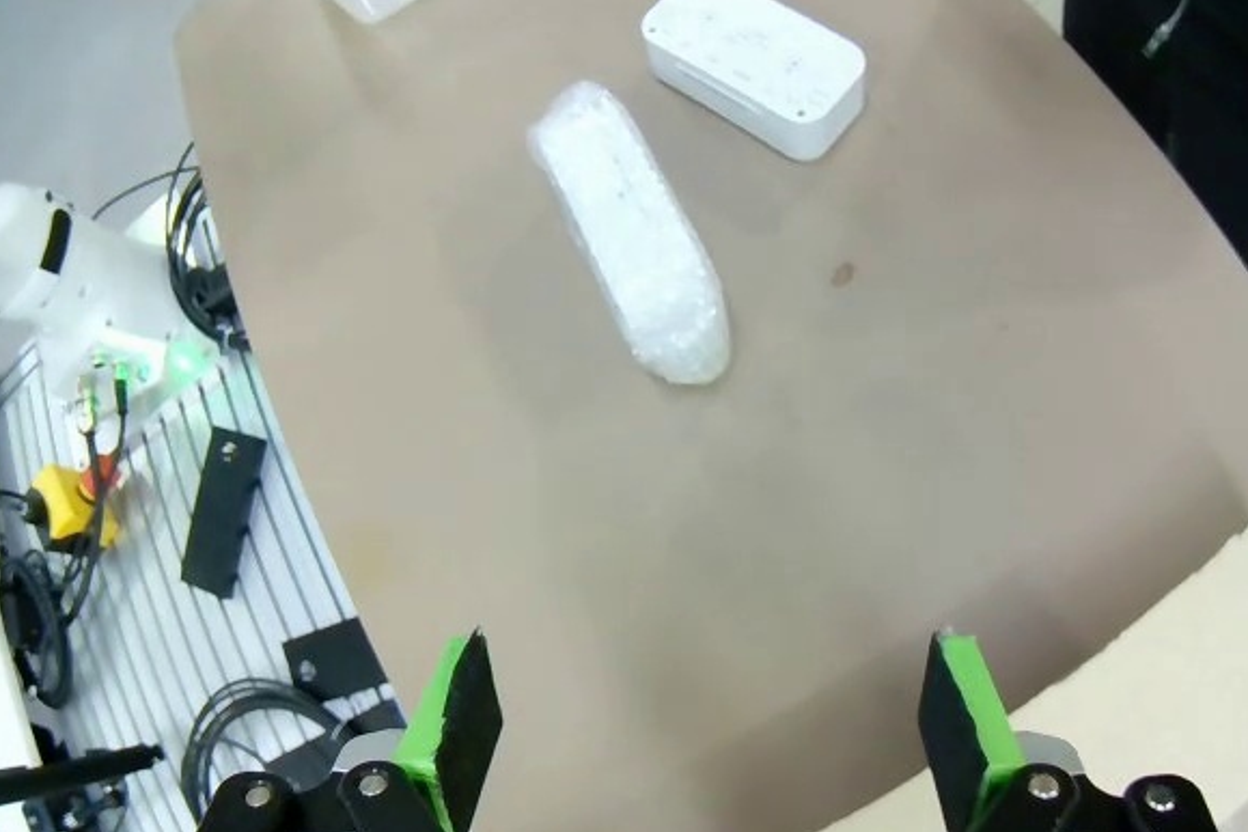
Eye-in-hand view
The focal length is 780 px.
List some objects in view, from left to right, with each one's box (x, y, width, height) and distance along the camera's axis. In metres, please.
- black rectangular plate: [181, 427, 86, 172]; 0.629 m
- black rectangular plate: [285, 619, 101, 82]; 0.582 m
- white plastic-wrapped package: [530, 82, 201, 304]; 0.370 m

